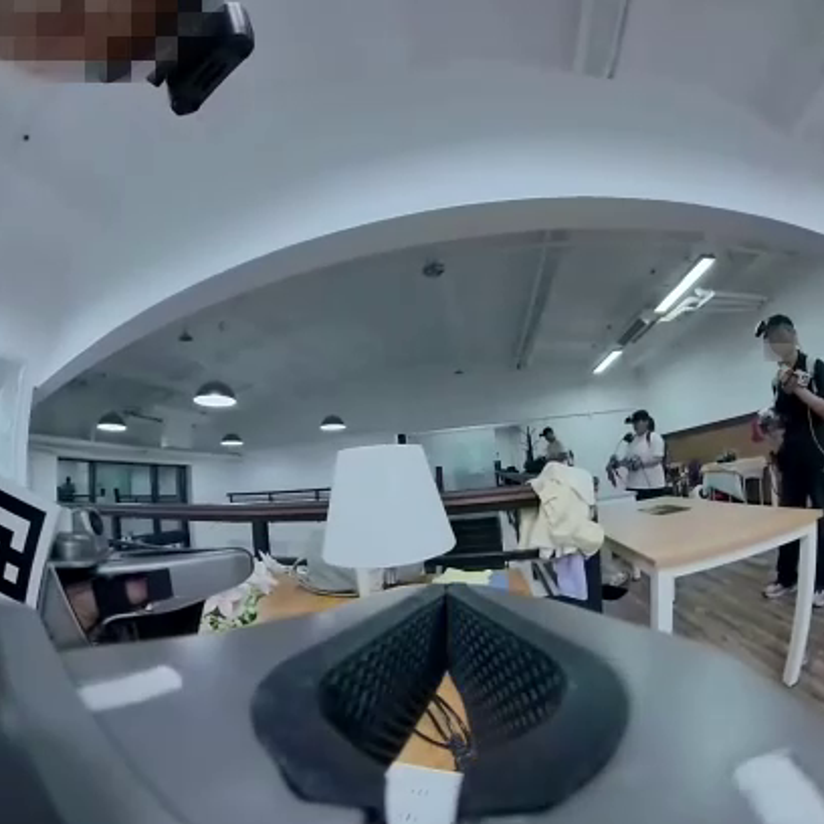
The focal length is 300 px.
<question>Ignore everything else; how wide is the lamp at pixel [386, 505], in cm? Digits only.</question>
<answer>17.1</answer>
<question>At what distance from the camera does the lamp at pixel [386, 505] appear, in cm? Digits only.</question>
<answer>40.6</answer>
